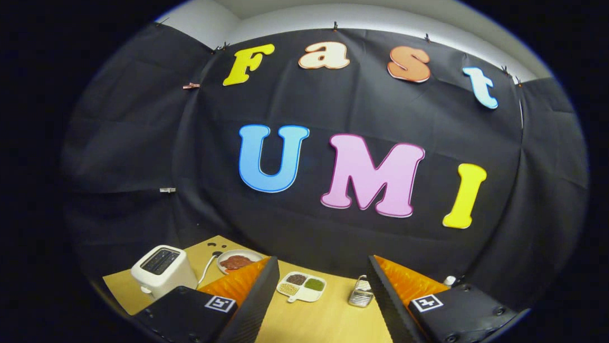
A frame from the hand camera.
What is the Euclidean distance between the divided tray at (301,286) and the surface at (401,302)? Roughly is fine. Tell me briefly. The distance is about 590 mm.
Is it the divided tray at (301,286) or the surface at (254,98) that's closer to the camera? Tell me briefly. Closer: the divided tray at (301,286)
How far from the camera would you say the surface at (242,139) is? Roughly is fine. Tell me briefly. 814 mm or so.
What's the range from the camera to the surface at (410,131)? Roughly is fine. Tell me briefly. The depth is 584 mm.
The surface at (468,118) vs the surface at (401,302), which is nearer the lens? Tell me briefly. The surface at (401,302) sits closer.
I'm wondering how far the surface at (254,98) is from the surface at (242,139). Roughly is fine. Tell me briefly. Looks like 237 mm.
Could you estimate how far the surface at (416,170) is from the camera? Roughly is fine. Tell me briefly. 577 mm from the camera.
